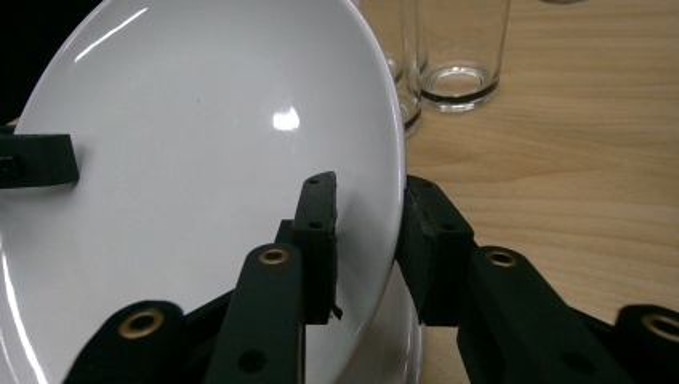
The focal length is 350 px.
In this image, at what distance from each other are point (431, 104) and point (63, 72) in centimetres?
21.9

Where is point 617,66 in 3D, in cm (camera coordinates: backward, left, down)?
(-23.4, -19.0, -8.6)

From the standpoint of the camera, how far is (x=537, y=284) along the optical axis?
6.4cm

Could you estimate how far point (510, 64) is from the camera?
26.4 centimetres

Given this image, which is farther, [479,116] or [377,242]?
[479,116]

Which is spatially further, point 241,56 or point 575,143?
point 575,143

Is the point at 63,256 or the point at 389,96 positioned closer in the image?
the point at 389,96

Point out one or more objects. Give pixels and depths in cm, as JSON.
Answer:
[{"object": "plate", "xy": [199, 136], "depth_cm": 16.3}]

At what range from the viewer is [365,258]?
0.09 m

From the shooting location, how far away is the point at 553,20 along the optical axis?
30.0cm

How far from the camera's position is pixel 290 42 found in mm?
135

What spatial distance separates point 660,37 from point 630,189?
0.532ft

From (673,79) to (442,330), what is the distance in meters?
0.22

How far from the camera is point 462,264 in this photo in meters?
0.07

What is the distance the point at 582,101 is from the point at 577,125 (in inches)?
1.03

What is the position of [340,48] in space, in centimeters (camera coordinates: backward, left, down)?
(-11.2, -0.1, -4.7)

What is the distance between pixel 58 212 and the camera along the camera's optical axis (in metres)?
0.17

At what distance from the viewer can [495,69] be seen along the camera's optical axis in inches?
8.80
